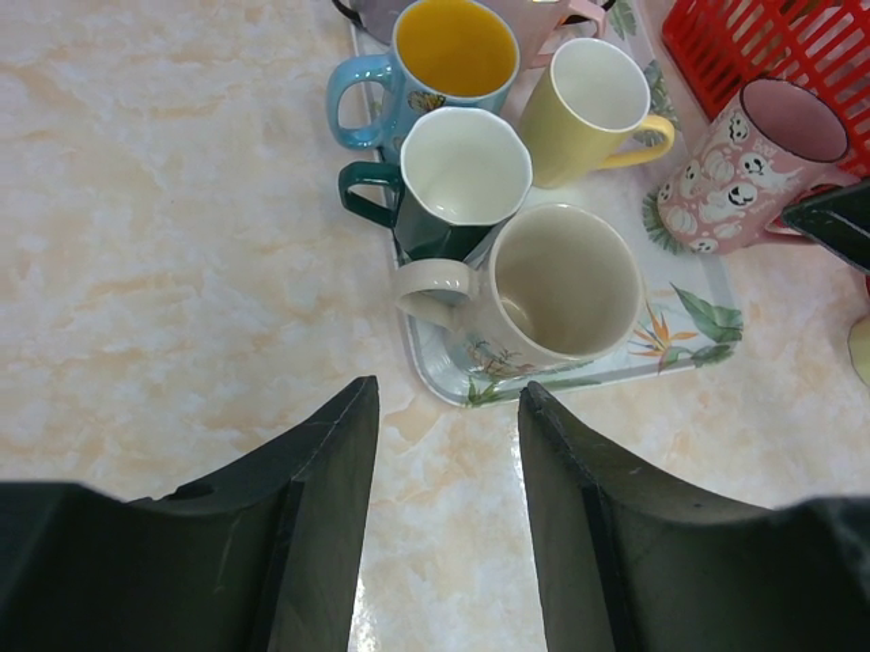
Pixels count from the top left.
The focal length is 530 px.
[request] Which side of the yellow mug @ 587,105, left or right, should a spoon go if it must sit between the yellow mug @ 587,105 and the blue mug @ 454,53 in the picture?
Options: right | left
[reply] left
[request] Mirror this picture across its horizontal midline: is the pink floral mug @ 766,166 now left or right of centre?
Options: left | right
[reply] right
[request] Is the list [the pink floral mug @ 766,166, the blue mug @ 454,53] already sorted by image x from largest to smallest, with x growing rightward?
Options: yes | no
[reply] yes
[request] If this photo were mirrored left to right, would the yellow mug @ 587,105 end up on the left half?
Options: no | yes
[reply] yes
